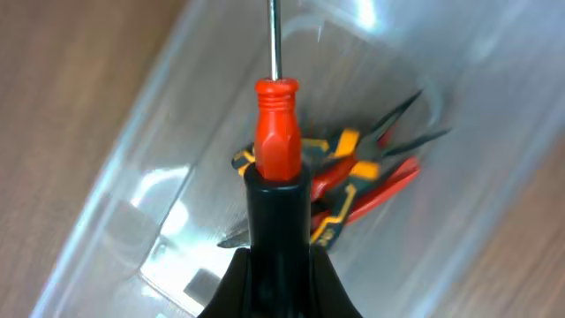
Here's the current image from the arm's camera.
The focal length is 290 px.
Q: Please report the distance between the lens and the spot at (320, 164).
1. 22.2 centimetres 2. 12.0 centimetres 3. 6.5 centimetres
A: 1.
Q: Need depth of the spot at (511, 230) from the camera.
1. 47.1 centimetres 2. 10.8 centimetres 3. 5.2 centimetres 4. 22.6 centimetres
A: 4.
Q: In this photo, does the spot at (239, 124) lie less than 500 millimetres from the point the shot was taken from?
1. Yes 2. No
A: 1.
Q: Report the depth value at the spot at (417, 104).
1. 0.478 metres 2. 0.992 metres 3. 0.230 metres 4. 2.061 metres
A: 3.
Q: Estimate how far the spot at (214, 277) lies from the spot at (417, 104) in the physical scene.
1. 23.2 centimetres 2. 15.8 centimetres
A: 1.
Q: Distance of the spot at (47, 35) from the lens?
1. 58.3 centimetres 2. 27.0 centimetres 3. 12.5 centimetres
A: 2.
